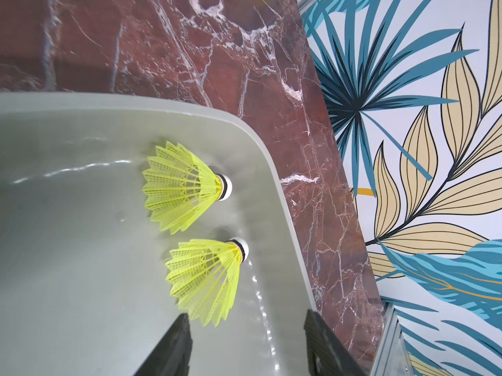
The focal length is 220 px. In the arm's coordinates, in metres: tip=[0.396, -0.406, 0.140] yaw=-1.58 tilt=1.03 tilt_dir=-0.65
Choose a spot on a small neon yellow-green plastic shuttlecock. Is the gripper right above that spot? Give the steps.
Small neon yellow-green plastic shuttlecock: at (203, 266)
Spot straight below the gripper: (145, 297)
Gap right in the picture ≈ 0.051 m
Gap up in the picture ≈ 0.021 m
Picture right, in the arm's axes = (cos(yaw), sin(yaw)) = (cos(-1.58), sin(-1.58)) = (-0.009, -1.000)
Picture up, in the arm's axes = (-sin(yaw), cos(yaw)) = (1.000, -0.009)
Move = gap right × picture right + gap up × picture up = 0.051 × (-0.009, -1.000) + 0.021 × (1.000, -0.009) = (0.021, -0.051) m
New position = tip + move = (0.396, -0.406) + (0.021, -0.051) = (0.417, -0.457) m
Length of the move = √(0.021² + (-0.051)²) = 0.055 m
Lined up (within 0.02 m)? 0.055 ≥ 0.02, so no
